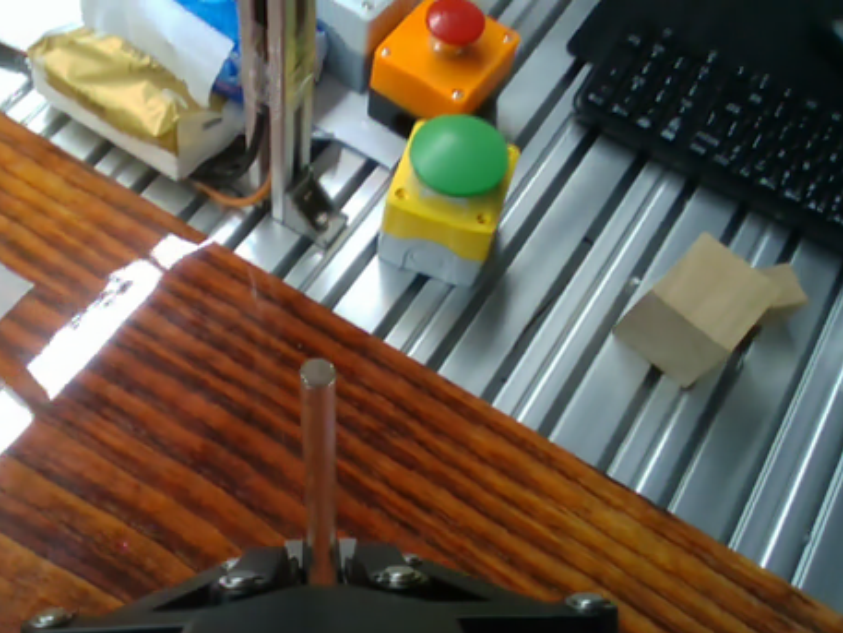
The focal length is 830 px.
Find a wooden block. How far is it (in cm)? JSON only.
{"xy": [709, 303], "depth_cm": 49.9}
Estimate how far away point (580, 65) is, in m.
0.659
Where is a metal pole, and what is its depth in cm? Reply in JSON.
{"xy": [281, 102], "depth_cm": 47.2}
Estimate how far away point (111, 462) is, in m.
0.488
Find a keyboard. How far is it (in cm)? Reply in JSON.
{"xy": [738, 111], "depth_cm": 62.0}
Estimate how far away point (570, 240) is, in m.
0.582
